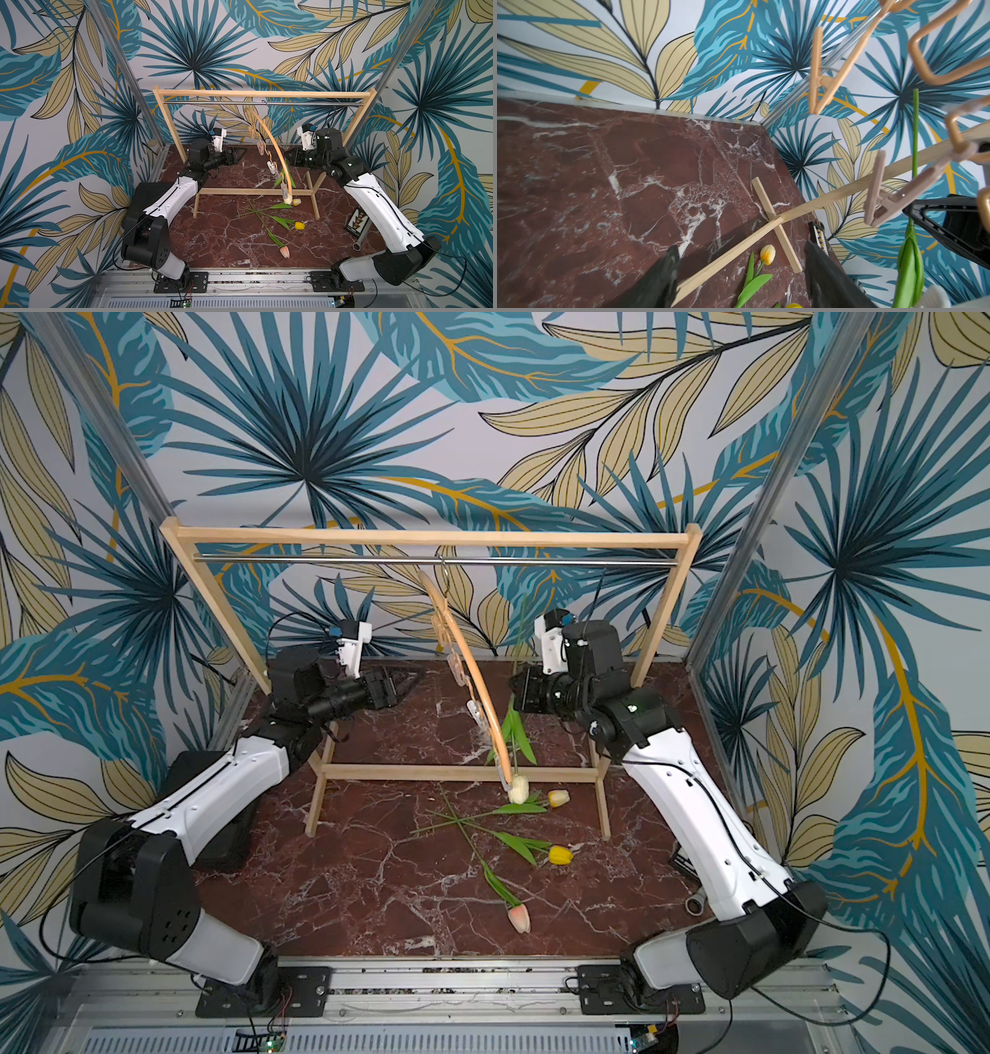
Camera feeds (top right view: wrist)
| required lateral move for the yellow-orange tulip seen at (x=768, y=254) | right |
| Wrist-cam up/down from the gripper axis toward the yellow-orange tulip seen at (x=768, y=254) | down |
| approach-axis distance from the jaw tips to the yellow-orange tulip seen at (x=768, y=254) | 20.7 centimeters |
